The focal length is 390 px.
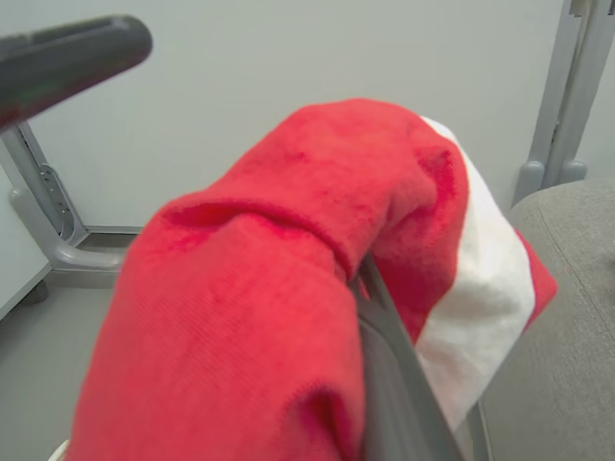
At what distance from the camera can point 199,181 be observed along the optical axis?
2.573ft

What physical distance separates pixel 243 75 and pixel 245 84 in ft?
0.052

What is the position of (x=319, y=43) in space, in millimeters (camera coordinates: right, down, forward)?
(18, -293, 594)

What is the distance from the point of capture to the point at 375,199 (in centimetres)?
8.9

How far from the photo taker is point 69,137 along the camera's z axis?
774mm

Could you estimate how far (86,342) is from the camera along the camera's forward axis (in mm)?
735

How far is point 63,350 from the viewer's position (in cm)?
72.9

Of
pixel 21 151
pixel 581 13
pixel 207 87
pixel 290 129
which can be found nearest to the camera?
pixel 290 129

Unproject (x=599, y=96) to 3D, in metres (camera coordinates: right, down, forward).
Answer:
(0.457, -0.210, 0.572)

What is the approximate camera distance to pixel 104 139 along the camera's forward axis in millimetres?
764

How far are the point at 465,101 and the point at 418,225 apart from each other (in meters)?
0.592

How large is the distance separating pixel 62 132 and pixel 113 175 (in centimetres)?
12.3

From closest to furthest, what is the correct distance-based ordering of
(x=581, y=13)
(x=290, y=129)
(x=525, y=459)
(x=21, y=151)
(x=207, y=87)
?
(x=290, y=129)
(x=525, y=459)
(x=581, y=13)
(x=207, y=87)
(x=21, y=151)

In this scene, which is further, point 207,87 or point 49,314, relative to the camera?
point 49,314

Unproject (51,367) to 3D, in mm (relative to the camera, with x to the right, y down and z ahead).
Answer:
(-457, 245, 700)

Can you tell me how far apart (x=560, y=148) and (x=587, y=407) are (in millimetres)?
522

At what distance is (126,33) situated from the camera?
0.089 m

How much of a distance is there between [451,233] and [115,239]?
98.5cm

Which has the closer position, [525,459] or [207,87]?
[525,459]

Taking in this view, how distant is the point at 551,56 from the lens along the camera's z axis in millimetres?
552

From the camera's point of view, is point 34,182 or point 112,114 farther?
point 34,182

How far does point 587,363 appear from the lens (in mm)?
261

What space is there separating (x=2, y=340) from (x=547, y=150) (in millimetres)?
1074
